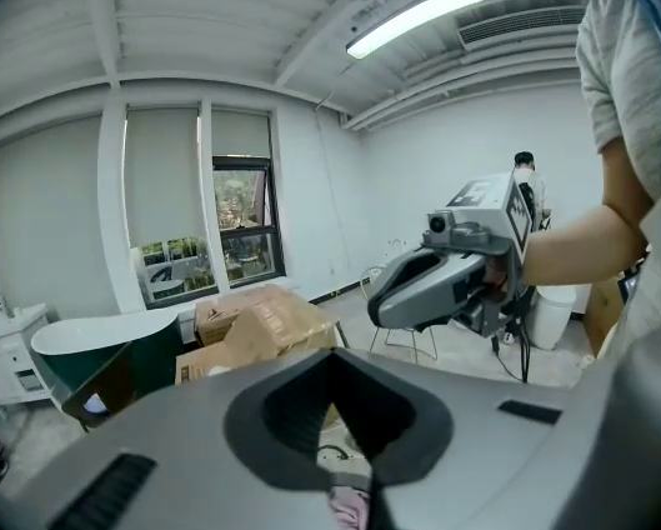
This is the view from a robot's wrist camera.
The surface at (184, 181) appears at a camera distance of 150.4 cm.
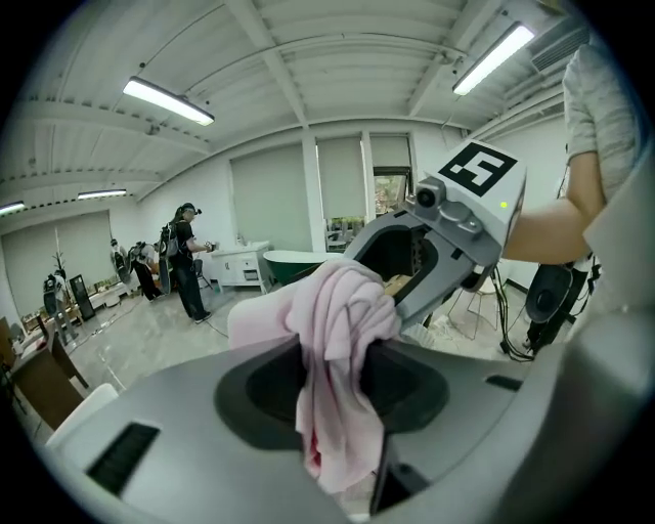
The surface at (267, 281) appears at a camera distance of 259.0 cm.
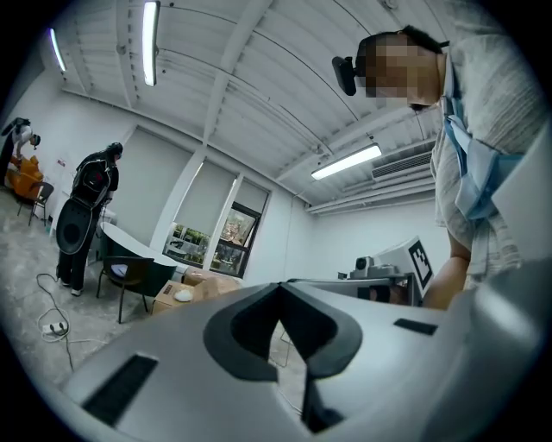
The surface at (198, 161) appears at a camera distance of 220.5 cm.
